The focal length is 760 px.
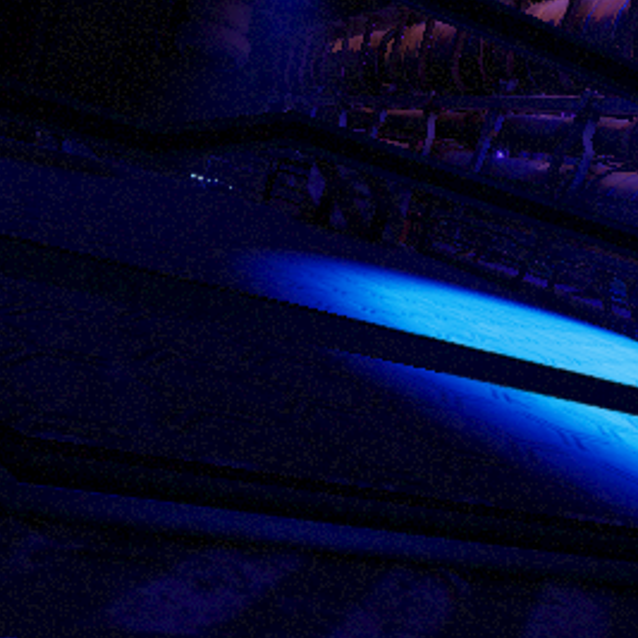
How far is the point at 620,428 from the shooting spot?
2911 mm

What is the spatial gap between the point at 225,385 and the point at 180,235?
113 inches

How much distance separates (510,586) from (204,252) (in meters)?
3.17

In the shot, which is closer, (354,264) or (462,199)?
(462,199)

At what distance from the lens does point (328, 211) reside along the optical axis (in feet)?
35.8

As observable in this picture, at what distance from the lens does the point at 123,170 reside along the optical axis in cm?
906

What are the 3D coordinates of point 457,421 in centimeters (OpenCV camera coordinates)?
(40, 30, 225)

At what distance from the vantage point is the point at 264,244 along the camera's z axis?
5.57m

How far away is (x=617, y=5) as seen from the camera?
12088mm

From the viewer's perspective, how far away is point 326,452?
64.2 inches

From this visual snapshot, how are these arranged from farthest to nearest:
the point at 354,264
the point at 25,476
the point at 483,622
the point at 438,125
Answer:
the point at 438,125, the point at 354,264, the point at 483,622, the point at 25,476

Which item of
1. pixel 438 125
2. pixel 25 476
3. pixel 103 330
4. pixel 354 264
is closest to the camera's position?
pixel 25 476

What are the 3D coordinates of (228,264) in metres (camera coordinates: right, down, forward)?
(-0.49, -0.28, 4.02)

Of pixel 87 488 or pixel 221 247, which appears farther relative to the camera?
pixel 221 247

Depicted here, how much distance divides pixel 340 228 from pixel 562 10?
6009 mm

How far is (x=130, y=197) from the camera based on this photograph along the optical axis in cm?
604

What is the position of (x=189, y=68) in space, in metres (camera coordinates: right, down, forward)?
(-4.89, -9.31, 28.72)

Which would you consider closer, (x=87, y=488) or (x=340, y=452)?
(x=87, y=488)

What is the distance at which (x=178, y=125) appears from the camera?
3.17 ft

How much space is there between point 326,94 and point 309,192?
1310cm

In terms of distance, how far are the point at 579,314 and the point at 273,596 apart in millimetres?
7672

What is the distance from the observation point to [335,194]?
35.7 feet

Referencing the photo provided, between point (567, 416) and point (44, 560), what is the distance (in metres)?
2.27
